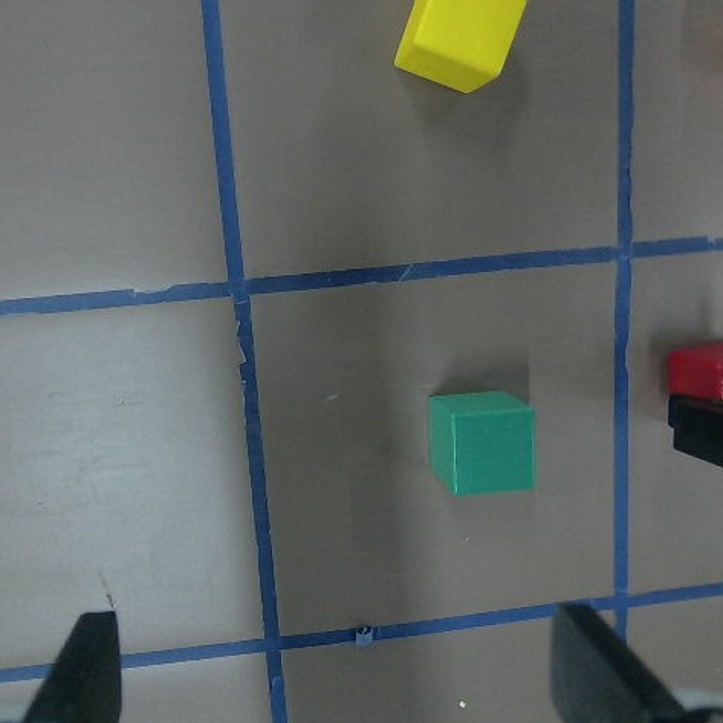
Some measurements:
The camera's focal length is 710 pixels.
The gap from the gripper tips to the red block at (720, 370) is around 35.6 cm.
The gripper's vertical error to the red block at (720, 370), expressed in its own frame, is 2.8 cm up.
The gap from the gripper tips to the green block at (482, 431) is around 26.6 cm.
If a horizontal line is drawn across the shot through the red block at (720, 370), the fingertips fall below it.
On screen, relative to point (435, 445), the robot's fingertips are lower.
